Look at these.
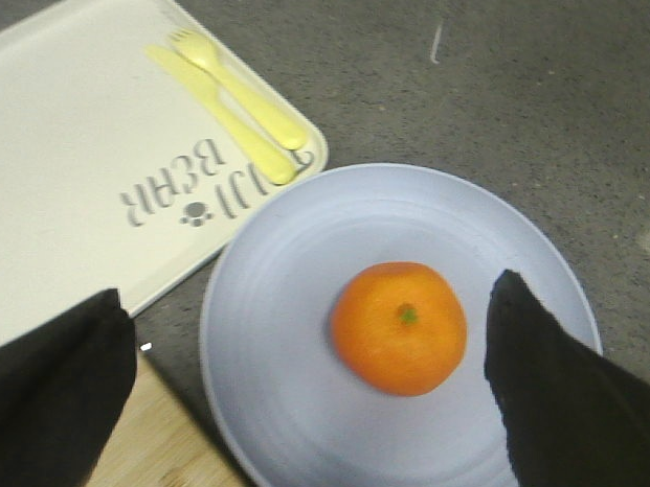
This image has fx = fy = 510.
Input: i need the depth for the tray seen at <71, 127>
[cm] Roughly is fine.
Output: 38
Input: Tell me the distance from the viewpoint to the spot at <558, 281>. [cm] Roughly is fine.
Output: 31
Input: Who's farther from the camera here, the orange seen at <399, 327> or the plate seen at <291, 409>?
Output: plate
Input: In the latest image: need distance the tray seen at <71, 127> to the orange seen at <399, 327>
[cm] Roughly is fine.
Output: 29
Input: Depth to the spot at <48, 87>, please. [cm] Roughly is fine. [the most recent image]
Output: 40
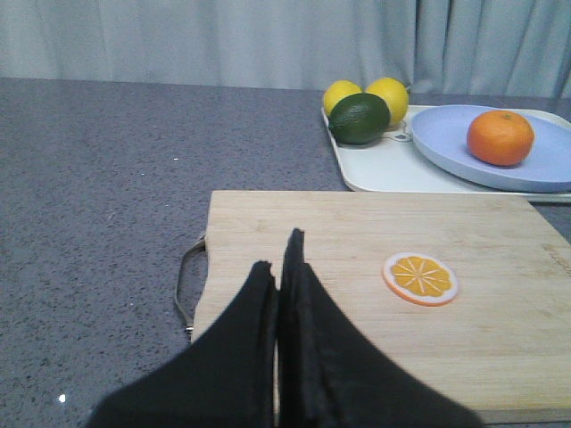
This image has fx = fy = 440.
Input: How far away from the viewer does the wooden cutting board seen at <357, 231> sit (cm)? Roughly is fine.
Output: 40
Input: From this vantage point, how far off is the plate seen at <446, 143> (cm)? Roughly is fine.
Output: 61
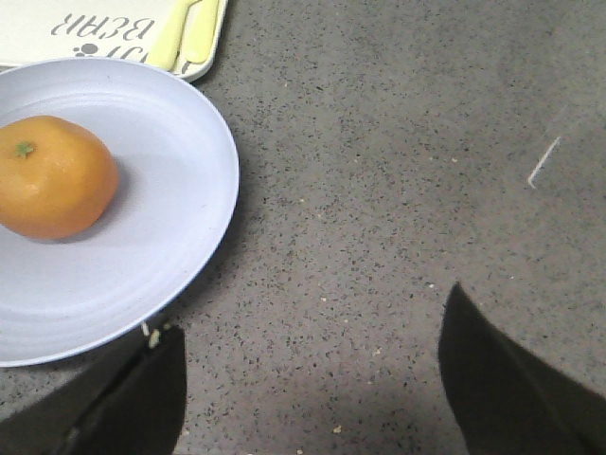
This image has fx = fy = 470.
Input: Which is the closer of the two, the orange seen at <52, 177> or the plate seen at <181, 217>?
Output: orange
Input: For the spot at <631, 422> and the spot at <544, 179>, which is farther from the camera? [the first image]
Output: spot at <544, 179>
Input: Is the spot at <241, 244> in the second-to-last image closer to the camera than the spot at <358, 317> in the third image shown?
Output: no
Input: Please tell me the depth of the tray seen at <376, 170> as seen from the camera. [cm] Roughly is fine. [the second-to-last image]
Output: 53
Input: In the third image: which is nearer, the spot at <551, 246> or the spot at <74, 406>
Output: spot at <74, 406>
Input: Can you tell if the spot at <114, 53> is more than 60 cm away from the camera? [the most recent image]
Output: no
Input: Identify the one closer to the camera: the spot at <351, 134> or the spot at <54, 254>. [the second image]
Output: spot at <54, 254>
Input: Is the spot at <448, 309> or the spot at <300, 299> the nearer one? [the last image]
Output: spot at <448, 309>
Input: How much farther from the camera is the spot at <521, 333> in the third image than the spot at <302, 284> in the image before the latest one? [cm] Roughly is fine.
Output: 18
